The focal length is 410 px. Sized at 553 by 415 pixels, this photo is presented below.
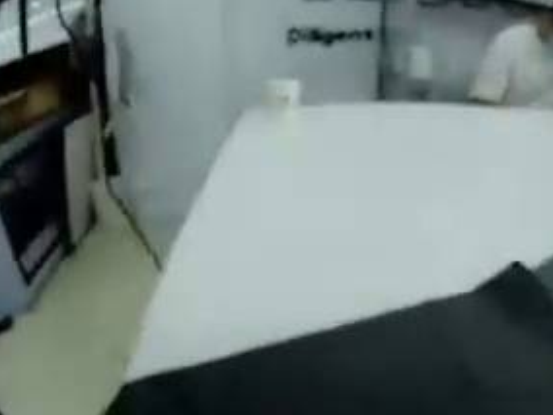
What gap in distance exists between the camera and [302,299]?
29.3cm

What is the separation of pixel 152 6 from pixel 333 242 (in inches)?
89.60

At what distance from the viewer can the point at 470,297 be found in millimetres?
267

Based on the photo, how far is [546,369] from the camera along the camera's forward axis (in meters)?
0.19

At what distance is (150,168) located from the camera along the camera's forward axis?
250.1 centimetres

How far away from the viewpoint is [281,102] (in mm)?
854

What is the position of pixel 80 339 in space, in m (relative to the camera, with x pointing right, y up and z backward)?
(-0.836, -0.477, -1.519)

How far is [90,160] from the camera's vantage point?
2205mm

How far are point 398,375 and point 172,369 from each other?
140mm

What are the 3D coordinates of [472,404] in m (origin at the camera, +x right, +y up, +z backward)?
(0.101, -0.104, -0.184)

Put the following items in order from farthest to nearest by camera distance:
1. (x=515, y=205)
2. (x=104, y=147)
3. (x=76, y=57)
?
1. (x=104, y=147)
2. (x=76, y=57)
3. (x=515, y=205)

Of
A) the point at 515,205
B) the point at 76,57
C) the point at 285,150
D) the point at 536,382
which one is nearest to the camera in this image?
the point at 536,382

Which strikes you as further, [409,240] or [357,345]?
[409,240]

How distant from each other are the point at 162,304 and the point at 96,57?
2135 millimetres

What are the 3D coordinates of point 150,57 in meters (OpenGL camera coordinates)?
(-0.762, 0.871, -2.227)

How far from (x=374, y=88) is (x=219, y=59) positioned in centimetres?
99.1

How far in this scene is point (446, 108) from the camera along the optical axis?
909 millimetres

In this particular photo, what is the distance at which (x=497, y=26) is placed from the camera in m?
2.35

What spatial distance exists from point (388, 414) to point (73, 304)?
188.4 cm

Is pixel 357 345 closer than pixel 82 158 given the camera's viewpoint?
Yes

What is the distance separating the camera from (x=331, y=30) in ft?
7.99

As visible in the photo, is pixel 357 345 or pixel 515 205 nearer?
pixel 357 345

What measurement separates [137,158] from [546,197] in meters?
2.38
